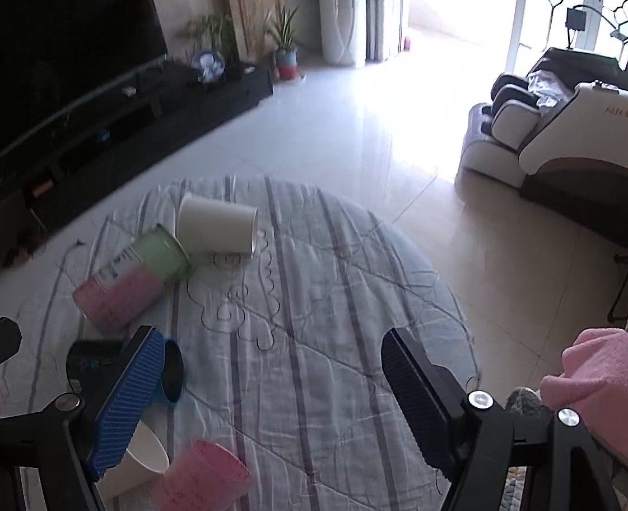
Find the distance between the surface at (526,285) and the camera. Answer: about 118.9 centimeters
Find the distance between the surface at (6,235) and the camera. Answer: about 138.0 centimeters
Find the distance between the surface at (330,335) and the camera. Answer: about 34.6 centimeters
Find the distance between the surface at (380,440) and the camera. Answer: about 27.9 centimeters
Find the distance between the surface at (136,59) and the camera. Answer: about 141.9 centimeters
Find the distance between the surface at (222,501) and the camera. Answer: about 21.0 centimeters
